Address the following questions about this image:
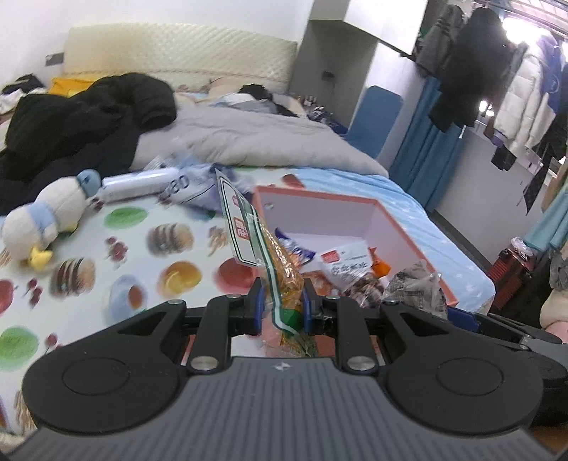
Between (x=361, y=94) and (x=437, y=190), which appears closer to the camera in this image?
(x=361, y=94)

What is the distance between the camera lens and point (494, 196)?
1.705 m

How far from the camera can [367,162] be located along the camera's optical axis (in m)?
1.053

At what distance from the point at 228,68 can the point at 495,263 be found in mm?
2349

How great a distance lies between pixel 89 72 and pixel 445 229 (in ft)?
10.584

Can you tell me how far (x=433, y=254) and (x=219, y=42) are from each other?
6.271 ft

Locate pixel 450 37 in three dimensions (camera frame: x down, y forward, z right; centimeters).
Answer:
(-110.8, 104.5, 99.5)

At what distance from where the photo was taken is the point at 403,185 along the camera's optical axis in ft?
8.119

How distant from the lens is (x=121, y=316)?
0.345m

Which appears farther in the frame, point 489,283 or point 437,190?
point 437,190

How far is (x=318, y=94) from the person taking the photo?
2.175m

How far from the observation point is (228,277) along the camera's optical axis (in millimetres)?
480

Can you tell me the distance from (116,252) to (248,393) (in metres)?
0.510

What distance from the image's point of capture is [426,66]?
123.0 centimetres

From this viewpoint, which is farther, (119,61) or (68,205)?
(119,61)

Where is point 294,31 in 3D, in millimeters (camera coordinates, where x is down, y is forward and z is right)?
(-1593, 1778, 88)

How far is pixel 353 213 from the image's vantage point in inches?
24.96

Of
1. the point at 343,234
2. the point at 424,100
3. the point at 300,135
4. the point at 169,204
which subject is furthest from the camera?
the point at 424,100

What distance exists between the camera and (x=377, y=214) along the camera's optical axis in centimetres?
61.7

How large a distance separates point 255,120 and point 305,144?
29.7cm

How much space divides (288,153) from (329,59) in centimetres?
164.4

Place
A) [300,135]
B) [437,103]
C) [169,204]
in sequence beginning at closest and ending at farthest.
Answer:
[169,204] → [300,135] → [437,103]

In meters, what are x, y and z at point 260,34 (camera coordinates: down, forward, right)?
(-1.446, 1.656, -0.178)
